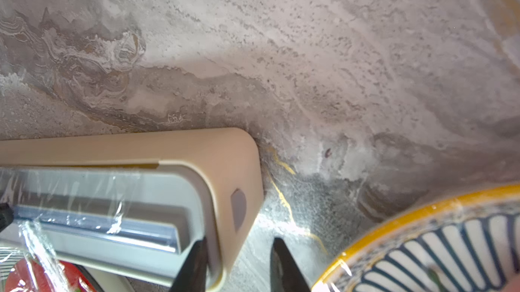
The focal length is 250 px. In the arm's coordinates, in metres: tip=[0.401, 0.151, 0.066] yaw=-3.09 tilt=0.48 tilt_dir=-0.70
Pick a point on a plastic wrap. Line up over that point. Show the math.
Plastic wrap: pixel (482, 265)
Where the gripper would land: (272, 189)
Gap right in the image ≈ 0.094 m
Gap up in the image ≈ -0.011 m
Image right, in the arm's axes = (cos(yaw), sin(yaw)) = (cos(-3.09), sin(-3.09)) = (-0.999, -0.052)
Image up, in the arm's axes = (-sin(yaw), cos(yaw)) = (0.052, -0.999)
Move = gap right × image right + gap up × image up = 0.094 × (-0.999, -0.052) + (-0.011) × (0.052, -0.999) = (-0.094, 0.006) m
New position = tip + move = (0.401, 0.151) + (-0.094, 0.006) = (0.307, 0.157) m
Distance to move = √((-0.094)² + 0.006²) = 0.094 m
Already lined up (within 0.02 m)? 0.094 ≥ 0.02, so no
